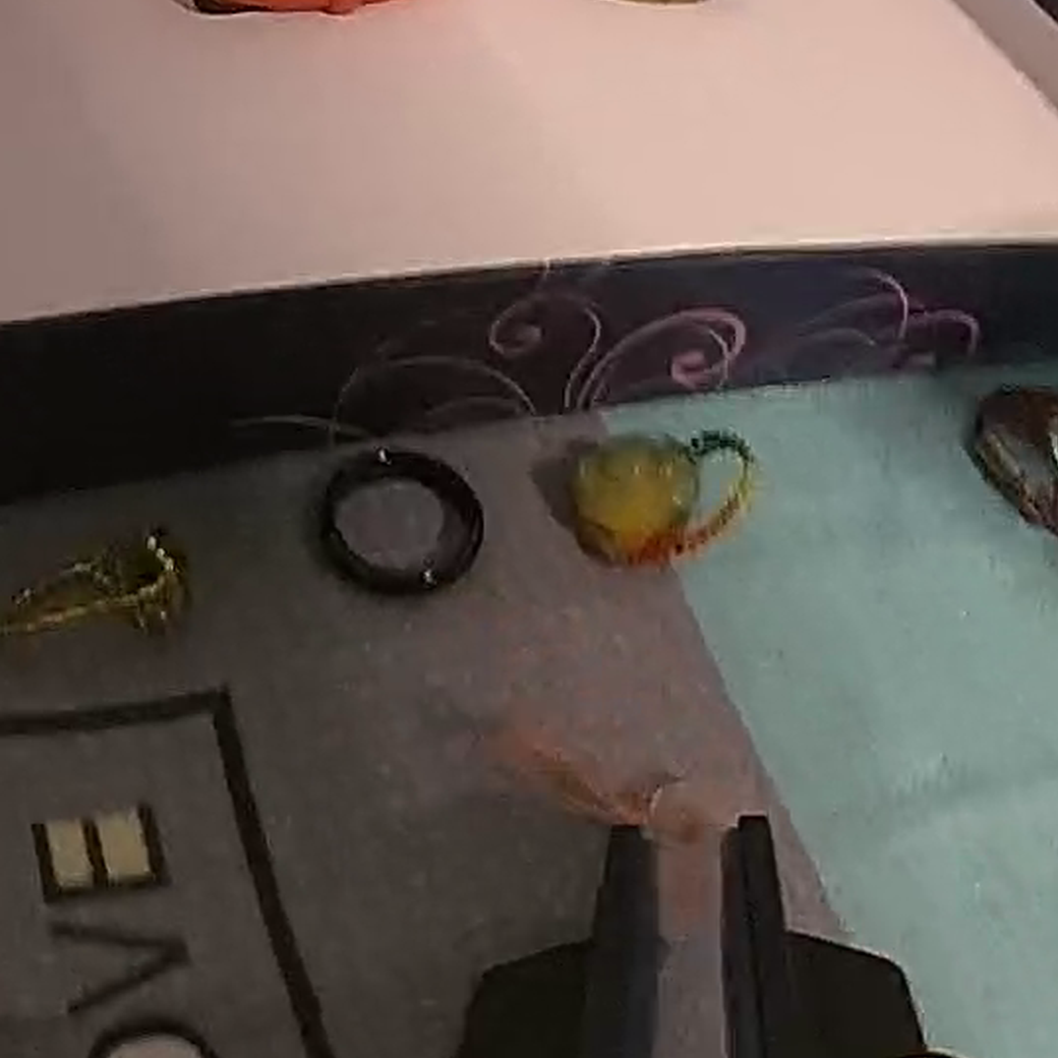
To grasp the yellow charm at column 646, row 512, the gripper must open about 18 mm.
